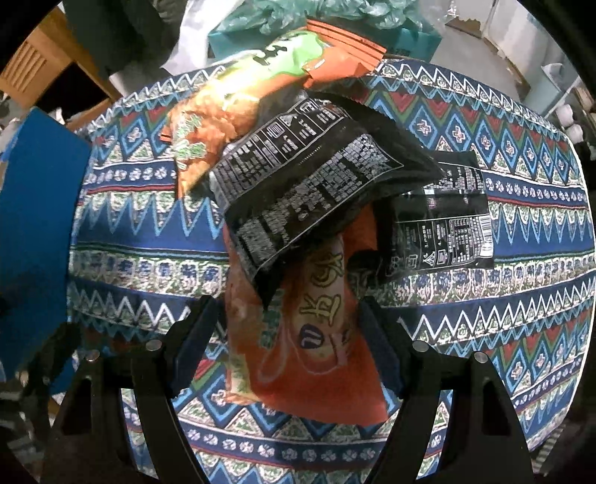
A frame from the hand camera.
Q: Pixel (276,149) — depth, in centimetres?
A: 10.5 cm
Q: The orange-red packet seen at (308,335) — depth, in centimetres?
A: 10.0 cm
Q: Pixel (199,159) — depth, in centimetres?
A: 12.4 cm
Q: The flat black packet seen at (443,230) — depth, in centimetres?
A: 11.2 cm
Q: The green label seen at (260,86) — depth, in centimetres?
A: 10.6 cm
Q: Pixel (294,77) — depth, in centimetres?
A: 10.6 cm
